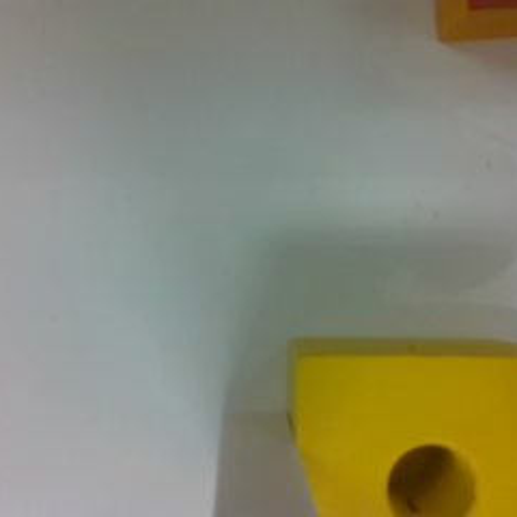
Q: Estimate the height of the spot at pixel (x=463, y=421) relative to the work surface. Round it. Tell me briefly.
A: It's 3 centimeters up.
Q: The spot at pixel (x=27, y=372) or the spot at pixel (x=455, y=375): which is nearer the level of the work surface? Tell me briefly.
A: The spot at pixel (x=27, y=372) is lower.
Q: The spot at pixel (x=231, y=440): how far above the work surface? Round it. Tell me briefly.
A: Its height is 2 centimeters.
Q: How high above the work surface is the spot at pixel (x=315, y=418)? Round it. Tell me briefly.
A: It's 3 centimeters up.
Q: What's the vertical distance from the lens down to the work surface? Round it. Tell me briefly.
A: It's 15 centimeters up.
